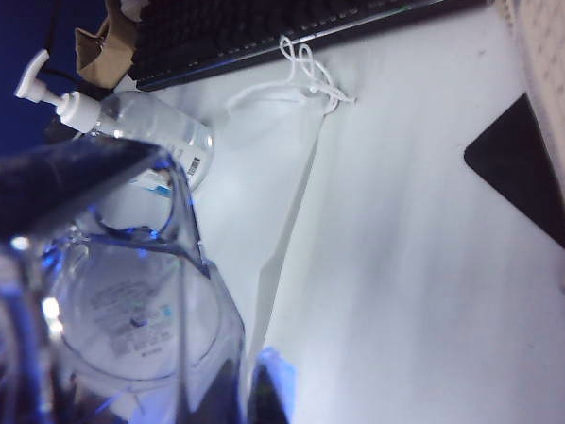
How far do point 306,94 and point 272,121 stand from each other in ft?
0.138

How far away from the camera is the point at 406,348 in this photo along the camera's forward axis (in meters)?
0.250

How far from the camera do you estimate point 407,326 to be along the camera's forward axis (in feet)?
0.831

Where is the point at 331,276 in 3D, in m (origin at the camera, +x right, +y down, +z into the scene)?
(0.034, 0.044, 0.298)

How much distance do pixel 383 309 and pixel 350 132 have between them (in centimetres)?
13.3

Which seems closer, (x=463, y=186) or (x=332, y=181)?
(x=463, y=186)

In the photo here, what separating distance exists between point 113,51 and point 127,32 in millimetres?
37

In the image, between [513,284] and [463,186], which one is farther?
[463,186]

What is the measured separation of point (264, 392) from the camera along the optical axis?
8.6 centimetres

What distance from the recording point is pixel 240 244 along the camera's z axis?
36.6cm

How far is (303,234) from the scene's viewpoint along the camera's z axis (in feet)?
1.065

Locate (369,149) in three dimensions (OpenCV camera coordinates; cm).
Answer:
(6.2, -4.5, 30.6)

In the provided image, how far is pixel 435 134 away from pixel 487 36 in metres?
0.069

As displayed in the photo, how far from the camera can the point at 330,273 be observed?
29.9cm

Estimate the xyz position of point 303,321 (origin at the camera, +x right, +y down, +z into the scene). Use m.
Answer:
(0.015, 0.077, 0.302)

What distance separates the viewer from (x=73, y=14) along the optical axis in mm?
714

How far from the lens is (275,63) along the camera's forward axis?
1.304 feet

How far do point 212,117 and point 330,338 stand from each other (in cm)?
26.6

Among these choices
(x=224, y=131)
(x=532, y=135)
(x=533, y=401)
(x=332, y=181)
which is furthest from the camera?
(x=224, y=131)

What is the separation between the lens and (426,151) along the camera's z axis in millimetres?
276

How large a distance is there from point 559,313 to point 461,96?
13.8 centimetres

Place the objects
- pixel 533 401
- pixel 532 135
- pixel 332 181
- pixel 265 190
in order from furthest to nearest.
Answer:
pixel 265 190
pixel 332 181
pixel 532 135
pixel 533 401

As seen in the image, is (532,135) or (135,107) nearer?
(532,135)
